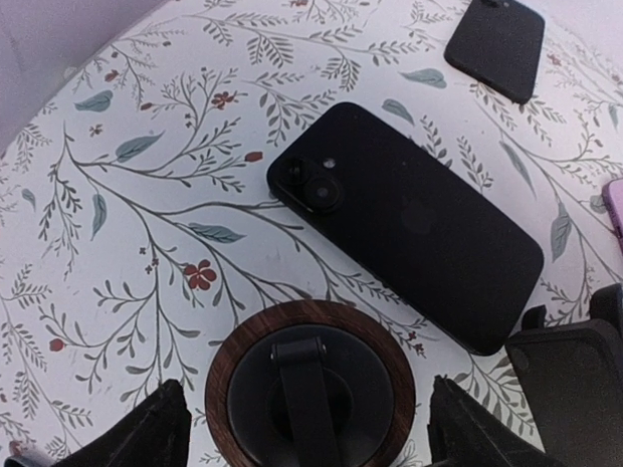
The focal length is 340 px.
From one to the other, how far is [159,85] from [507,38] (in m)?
0.267

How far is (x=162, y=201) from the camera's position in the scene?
171 millimetres

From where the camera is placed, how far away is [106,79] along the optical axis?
0.201 meters

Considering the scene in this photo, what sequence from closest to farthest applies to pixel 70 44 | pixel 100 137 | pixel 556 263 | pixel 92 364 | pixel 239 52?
pixel 92 364 → pixel 556 263 → pixel 100 137 → pixel 239 52 → pixel 70 44

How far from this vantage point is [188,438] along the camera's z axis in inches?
3.45

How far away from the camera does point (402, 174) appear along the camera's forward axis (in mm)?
171

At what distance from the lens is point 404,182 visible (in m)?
0.169

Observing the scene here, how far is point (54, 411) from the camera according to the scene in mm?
132

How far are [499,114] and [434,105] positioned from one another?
4.8 cm

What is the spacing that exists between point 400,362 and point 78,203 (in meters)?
0.194

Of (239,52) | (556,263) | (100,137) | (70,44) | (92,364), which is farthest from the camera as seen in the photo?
(70,44)

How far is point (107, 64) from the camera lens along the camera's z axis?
20.6 centimetres

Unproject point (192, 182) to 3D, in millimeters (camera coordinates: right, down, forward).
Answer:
(-64, -27, 175)

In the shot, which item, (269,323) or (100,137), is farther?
(100,137)

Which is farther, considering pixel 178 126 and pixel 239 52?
pixel 239 52

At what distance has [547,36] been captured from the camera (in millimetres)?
231

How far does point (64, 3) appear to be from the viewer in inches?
7.98

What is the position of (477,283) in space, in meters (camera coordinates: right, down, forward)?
(0.081, 0.025, 0.153)

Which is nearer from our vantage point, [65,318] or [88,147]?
[65,318]

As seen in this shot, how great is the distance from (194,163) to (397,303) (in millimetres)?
129

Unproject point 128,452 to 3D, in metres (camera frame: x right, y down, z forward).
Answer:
(-0.039, 0.047, 0.055)

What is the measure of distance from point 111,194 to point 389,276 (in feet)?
0.514

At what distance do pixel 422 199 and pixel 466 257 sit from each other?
0.120 ft
